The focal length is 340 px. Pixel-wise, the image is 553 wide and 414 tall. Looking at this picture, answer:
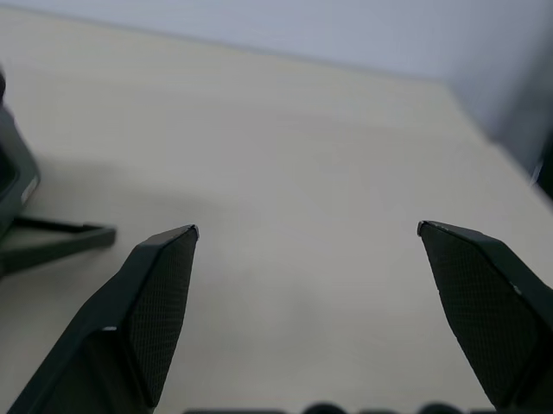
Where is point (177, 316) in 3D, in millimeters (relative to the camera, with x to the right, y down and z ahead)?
(-24, 28, 85)

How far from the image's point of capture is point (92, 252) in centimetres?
20.0

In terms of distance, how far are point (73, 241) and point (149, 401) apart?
13.8 centimetres

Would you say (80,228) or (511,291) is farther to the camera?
(80,228)

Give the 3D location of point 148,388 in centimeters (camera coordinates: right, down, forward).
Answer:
(-2.5, 3.6, 6.7)

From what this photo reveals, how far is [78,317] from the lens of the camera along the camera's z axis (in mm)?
60

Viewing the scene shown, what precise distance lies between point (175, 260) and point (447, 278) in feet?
0.230

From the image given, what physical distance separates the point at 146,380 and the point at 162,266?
2.3 cm

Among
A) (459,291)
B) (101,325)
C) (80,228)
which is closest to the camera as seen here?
(101,325)

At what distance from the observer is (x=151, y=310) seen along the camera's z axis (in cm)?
6.8

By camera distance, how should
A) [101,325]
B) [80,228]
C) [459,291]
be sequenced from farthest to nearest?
[80,228], [459,291], [101,325]

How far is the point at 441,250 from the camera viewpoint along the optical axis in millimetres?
92

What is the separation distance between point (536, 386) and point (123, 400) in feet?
0.252

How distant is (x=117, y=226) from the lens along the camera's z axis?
22.0 centimetres

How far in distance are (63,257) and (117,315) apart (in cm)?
14.3

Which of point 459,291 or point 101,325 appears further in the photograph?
point 459,291

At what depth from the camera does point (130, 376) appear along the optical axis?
0.064 metres

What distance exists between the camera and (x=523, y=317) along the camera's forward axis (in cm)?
6.2

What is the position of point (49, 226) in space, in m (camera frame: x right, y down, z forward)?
(-0.133, 0.012, 0.201)

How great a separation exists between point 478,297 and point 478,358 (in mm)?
14

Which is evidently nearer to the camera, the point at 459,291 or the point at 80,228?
the point at 459,291

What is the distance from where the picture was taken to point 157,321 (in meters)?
0.072

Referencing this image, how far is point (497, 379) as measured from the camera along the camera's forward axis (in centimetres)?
7.0
